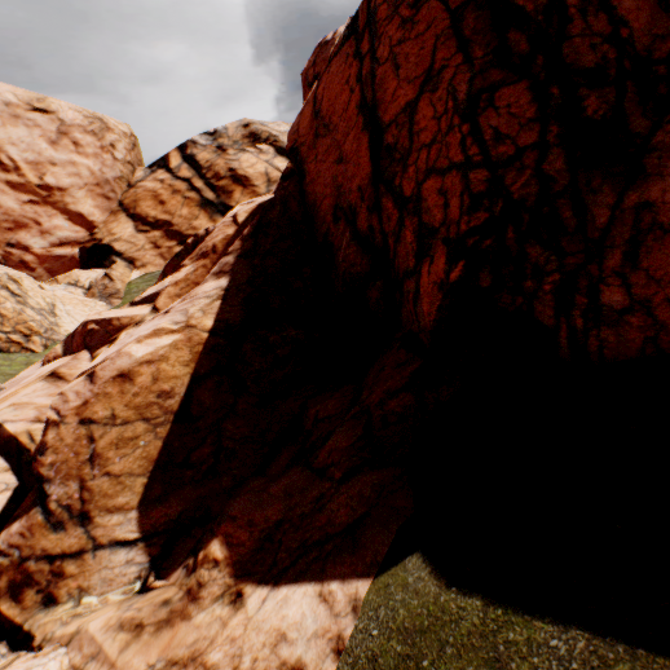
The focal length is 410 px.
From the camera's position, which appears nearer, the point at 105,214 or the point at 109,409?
the point at 109,409

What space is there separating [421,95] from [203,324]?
8575mm

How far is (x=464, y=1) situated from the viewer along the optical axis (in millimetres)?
9328

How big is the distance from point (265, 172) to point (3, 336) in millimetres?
23820

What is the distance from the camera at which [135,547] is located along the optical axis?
9686 mm

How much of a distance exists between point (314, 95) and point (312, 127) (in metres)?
1.20

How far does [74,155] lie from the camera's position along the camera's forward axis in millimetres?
34744

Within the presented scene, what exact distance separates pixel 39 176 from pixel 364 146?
32.7 meters

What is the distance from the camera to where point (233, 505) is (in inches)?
344

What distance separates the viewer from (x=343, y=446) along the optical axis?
28.7 ft

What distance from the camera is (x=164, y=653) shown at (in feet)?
23.8

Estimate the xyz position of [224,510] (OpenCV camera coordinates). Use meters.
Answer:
(-2.39, 3.77, 9.30)

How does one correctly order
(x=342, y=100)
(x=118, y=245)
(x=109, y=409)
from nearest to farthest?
(x=109, y=409)
(x=342, y=100)
(x=118, y=245)

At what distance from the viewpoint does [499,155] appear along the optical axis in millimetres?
8403

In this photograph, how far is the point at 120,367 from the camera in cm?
1131

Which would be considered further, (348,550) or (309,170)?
(309,170)

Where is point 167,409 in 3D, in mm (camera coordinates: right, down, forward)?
(-4393, 1919, 11163)

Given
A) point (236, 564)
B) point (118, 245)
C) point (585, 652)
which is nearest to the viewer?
point (585, 652)

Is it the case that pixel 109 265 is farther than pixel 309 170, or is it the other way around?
pixel 109 265

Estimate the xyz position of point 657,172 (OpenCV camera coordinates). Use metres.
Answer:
(6.23, -3.14, 7.63)

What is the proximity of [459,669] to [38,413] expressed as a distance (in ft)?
45.8

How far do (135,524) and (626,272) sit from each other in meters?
11.8

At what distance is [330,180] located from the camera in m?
13.6
